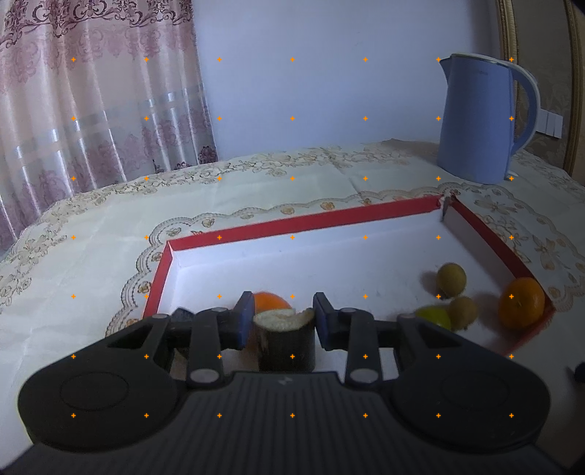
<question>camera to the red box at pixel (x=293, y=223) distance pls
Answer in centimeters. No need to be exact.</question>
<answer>27 cm</answer>
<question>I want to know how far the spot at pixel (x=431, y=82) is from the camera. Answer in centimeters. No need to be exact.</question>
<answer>81 cm</answer>
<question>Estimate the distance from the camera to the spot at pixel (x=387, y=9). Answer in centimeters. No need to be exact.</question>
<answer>69 cm</answer>
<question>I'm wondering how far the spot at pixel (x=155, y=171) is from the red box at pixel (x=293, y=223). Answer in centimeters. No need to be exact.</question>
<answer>90 cm</answer>
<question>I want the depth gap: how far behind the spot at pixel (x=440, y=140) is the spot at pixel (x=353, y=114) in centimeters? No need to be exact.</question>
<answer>54 cm</answer>
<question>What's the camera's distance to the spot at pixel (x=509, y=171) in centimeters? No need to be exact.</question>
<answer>39 cm</answer>
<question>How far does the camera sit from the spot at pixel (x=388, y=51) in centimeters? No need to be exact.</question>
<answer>79 cm</answer>
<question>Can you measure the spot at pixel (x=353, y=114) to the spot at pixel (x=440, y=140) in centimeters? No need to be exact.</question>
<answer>62 cm</answer>
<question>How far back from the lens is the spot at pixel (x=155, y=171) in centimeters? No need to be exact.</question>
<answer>97 cm</answer>
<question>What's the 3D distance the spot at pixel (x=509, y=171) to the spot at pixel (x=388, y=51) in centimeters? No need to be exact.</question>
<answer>68 cm</answer>
